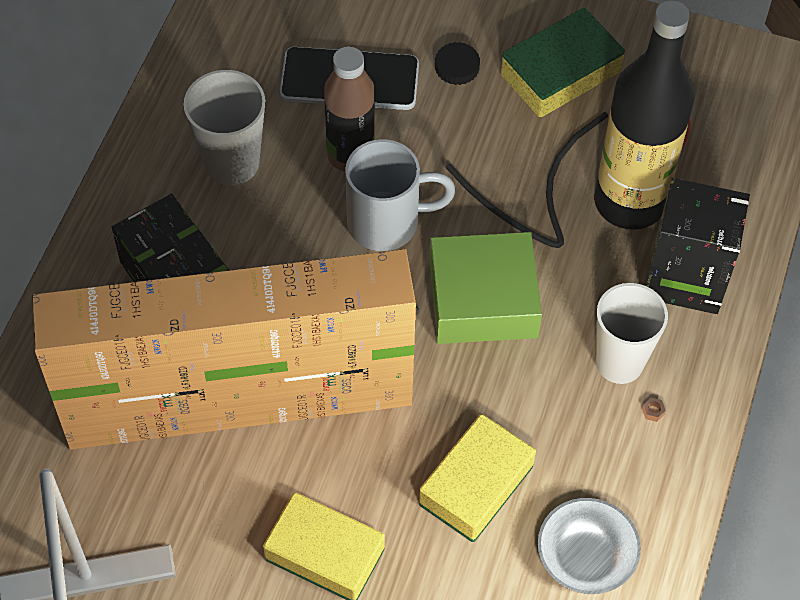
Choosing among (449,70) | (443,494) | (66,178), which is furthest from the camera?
(66,178)

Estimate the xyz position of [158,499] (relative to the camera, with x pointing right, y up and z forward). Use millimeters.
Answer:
(-228, -188, 1641)

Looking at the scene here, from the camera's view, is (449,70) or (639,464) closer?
(639,464)

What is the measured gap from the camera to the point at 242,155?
1.768 meters

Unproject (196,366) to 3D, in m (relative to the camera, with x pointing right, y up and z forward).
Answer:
(-0.183, -0.060, 1.560)

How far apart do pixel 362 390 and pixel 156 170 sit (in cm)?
36.0

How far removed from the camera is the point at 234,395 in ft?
5.312

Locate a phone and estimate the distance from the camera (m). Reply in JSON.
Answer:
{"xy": [381, 67], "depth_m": 1.889}

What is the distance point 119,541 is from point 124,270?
0.295 meters

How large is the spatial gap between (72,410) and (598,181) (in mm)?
582

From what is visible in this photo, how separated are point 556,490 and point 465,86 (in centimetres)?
48.2

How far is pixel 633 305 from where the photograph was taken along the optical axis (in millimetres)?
1674

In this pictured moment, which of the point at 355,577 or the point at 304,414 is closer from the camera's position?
the point at 355,577

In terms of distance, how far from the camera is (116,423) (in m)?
1.632

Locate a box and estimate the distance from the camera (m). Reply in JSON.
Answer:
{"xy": [697, 245], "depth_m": 1.652}

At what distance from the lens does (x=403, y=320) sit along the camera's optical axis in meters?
1.544

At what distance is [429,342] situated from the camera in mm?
1729

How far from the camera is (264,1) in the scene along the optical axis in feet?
6.379

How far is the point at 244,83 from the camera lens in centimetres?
176.8
